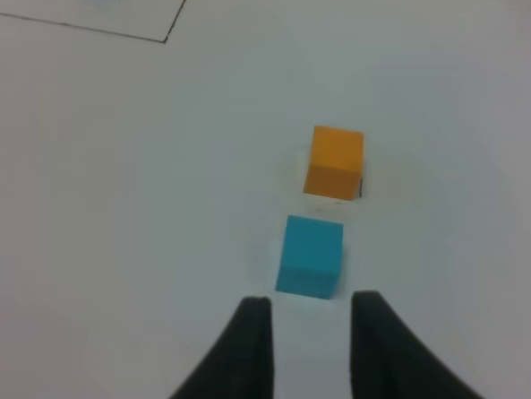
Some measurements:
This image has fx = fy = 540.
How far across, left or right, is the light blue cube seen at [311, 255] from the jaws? right: 0.8 inches
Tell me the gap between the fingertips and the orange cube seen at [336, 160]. 11.7 inches
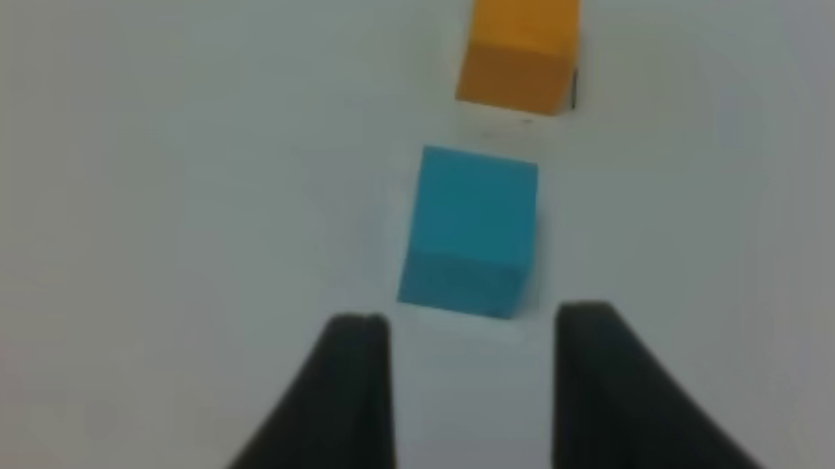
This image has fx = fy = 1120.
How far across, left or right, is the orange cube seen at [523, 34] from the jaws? right: 1.7 inches
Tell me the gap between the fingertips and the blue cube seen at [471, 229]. 9.5 inches
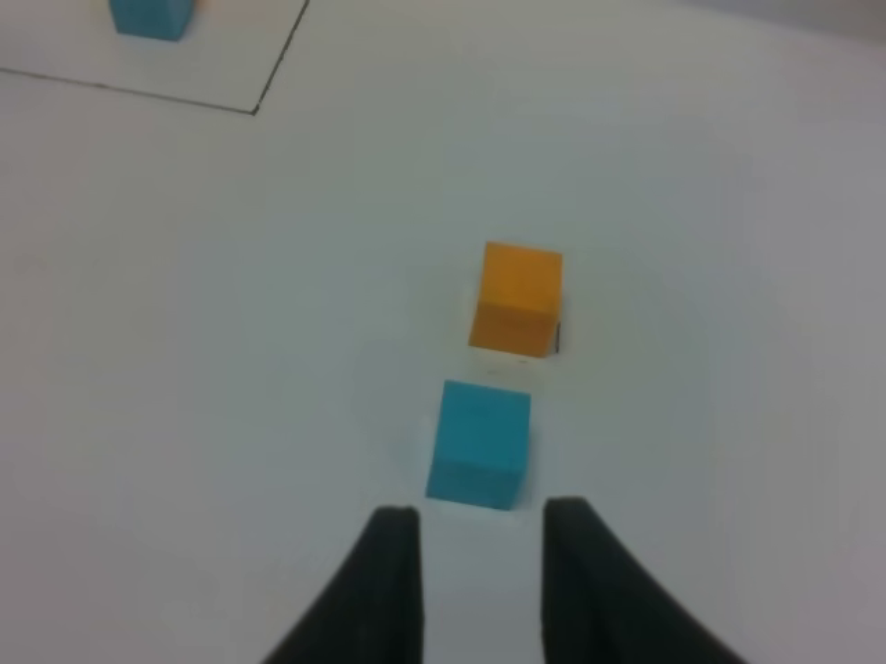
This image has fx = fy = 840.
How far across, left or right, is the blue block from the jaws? right: 0.7 inches
